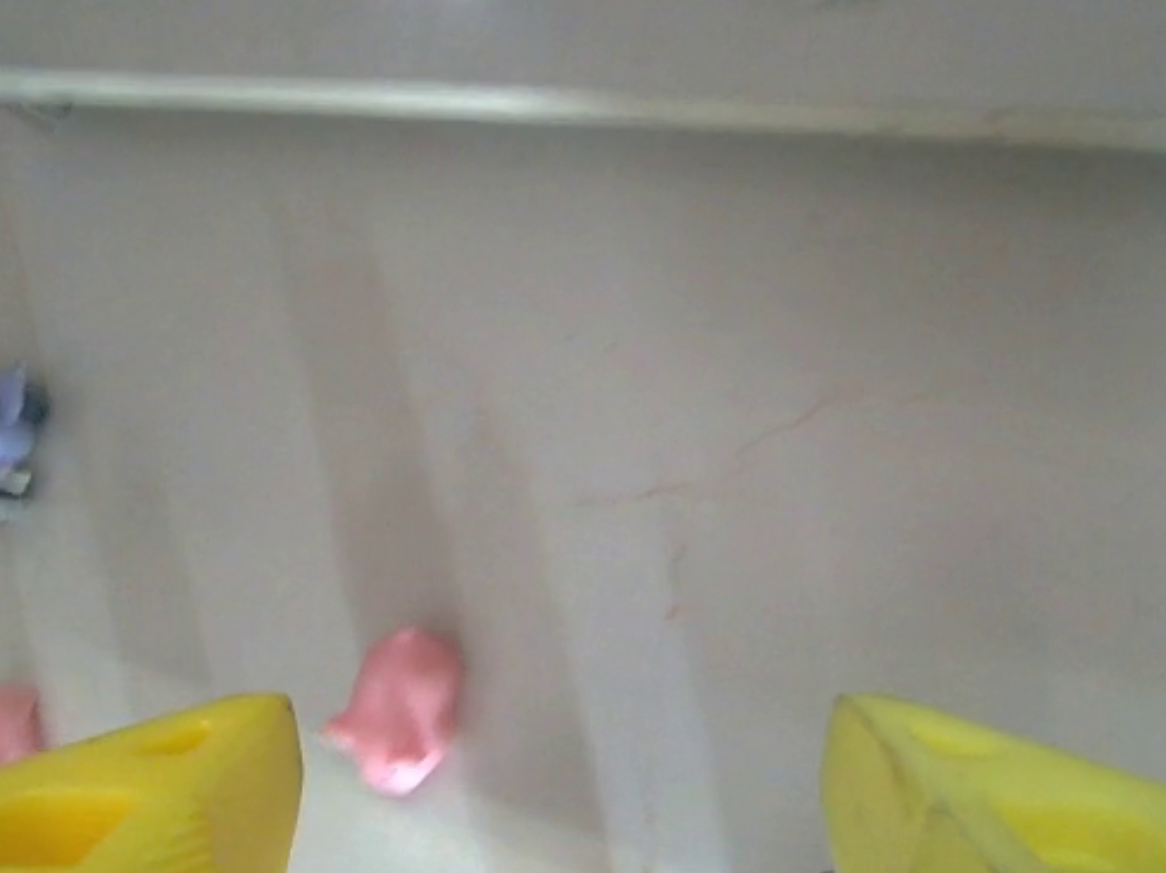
To place the pink pig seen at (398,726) at the horizontal centre of the image, should we move it left or right? right
Is the width of the pink pig shorter than 0.02 meters? no
